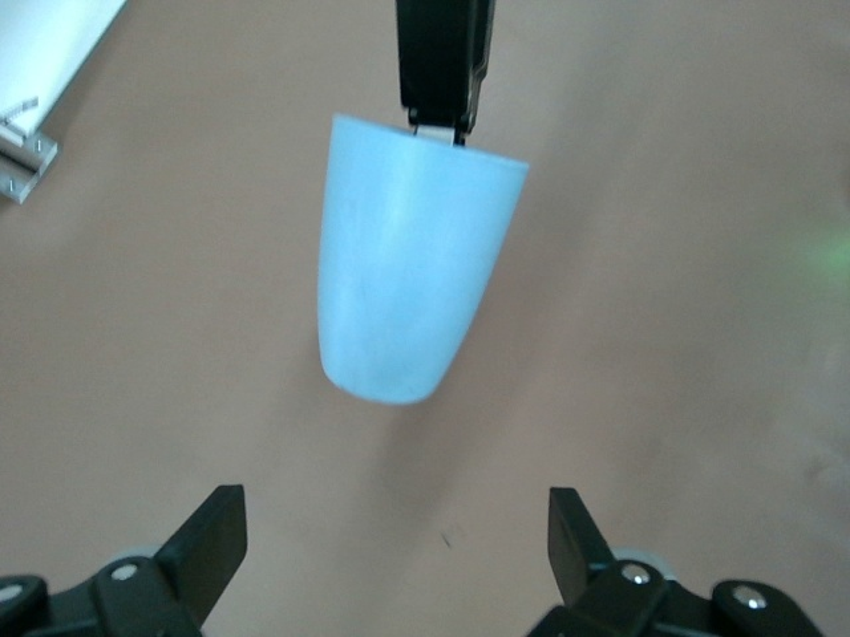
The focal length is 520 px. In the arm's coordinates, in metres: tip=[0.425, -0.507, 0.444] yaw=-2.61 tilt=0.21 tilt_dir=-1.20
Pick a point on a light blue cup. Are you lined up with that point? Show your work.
Light blue cup: pixel (417, 206)
Spot straight below the gripper: (409, 423)
Error right in the picture ~ 0.010 m
Error up in the picture ~ 0.131 m
Picture right, in the arm's axes = (cos(yaw), sin(yaw)) = (cos(-2.61), sin(-2.61)) = (-0.862, -0.507)
Picture up, in the arm's axes = (-sin(yaw), cos(yaw)) = (0.507, -0.862)
Move = error right * picture right + error up * picture up = 0.010 * (-0.862, -0.507) + 0.131 * (0.507, -0.862) = (0.058, -0.118) m
Goal = tip + move = (0.425, -0.507) + (0.058, -0.118) = (0.483, -0.625) m
Length of the move = sqrt(0.058**2 + (-0.118)**2) = 0.131 m
Lined up (within 0.02 m)? 0.131 >= 0.02, so no
